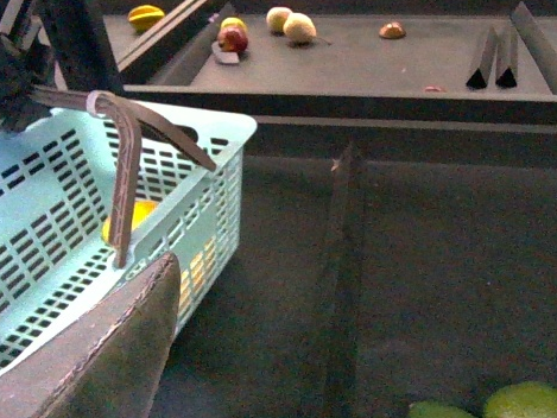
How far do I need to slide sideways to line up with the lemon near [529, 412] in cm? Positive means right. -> +16.4
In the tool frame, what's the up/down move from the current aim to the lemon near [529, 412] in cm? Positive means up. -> -32.9
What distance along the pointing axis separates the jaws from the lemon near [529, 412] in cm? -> 17.6
